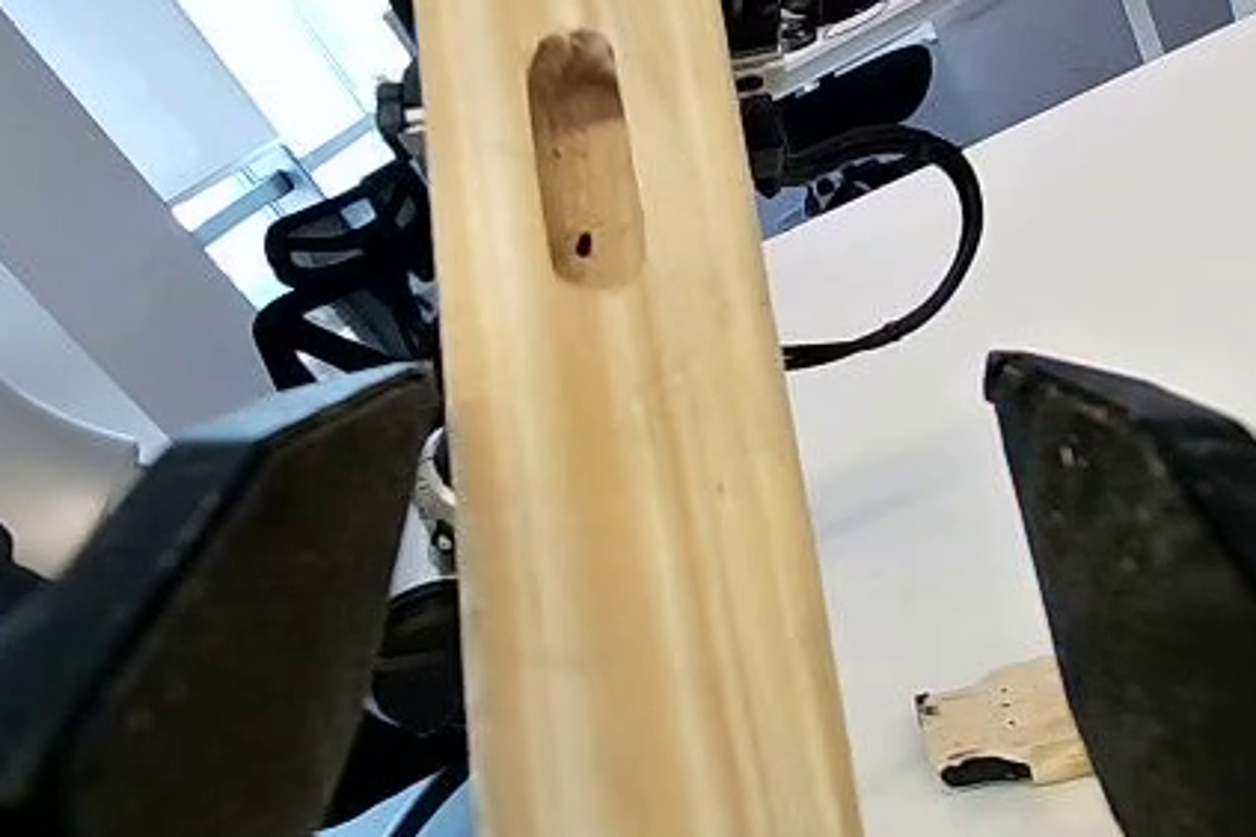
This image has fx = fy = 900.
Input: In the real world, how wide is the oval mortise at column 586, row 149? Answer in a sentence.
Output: From the image, the width of the oval mortise at column 586, row 149 is estimated at 12 mm.
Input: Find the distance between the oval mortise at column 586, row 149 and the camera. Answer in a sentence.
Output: The z-distance from the camera to the oval mortise at column 586, row 149 is 110 mm.
